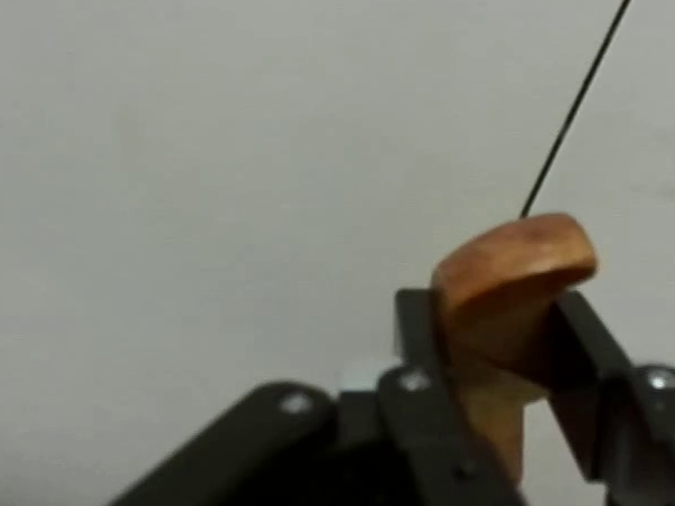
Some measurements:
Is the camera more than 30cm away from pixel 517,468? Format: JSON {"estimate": false}
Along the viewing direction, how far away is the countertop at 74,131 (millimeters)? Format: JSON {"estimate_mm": 201}
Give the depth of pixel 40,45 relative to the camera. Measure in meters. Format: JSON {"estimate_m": 0.194}
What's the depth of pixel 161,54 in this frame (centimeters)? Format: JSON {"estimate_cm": 19.3}
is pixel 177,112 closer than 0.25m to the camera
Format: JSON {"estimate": true}
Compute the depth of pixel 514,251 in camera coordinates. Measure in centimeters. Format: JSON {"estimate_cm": 14.6}
